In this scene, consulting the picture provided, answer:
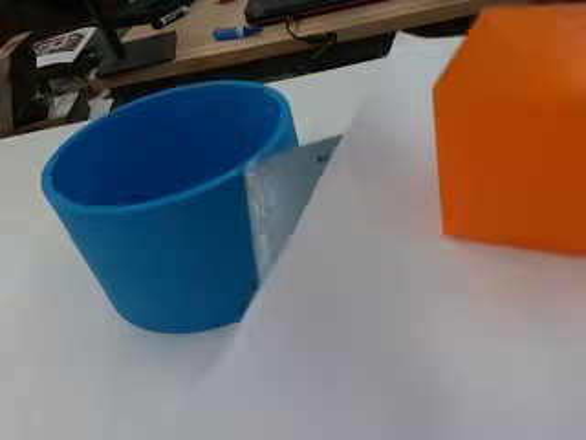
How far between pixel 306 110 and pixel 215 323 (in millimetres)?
295

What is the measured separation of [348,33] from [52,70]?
105.4 cm

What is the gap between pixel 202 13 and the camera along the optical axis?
55.59 inches

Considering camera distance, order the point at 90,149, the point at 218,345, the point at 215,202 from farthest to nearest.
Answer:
the point at 90,149
the point at 218,345
the point at 215,202

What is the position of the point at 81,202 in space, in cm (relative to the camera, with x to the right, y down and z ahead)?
(-14.9, -1.2, 38.9)

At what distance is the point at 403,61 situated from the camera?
1.967 ft

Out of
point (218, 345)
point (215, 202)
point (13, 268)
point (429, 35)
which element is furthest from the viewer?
point (429, 35)

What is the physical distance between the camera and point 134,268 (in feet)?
1.068

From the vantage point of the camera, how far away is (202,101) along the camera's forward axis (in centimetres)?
42.6

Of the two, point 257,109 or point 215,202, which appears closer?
point 215,202

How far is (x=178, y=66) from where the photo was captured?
1.167 meters

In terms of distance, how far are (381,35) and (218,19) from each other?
0.437 meters

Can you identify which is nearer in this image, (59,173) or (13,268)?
(59,173)

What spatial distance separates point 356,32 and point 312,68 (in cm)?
11.6

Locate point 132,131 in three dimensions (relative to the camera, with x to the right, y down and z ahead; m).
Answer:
(-0.124, -0.068, 0.427)

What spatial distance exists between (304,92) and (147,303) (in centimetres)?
34.7

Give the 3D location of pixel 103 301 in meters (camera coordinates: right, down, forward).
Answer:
(-0.139, 0.059, 0.405)

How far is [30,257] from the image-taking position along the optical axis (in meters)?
0.472

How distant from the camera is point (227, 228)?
318mm

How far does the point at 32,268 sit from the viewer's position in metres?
0.458

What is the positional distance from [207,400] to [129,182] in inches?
7.77

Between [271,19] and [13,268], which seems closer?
[13,268]

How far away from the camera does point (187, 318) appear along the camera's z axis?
34.8 centimetres
